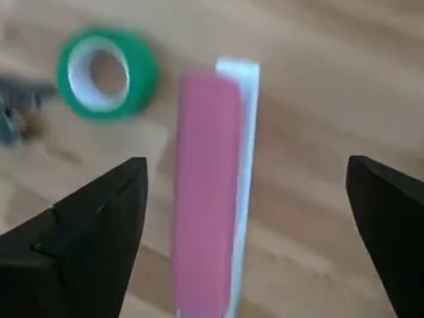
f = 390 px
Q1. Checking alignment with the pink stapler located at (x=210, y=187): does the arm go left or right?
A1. left

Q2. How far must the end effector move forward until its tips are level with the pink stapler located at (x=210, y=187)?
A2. 0.067 m

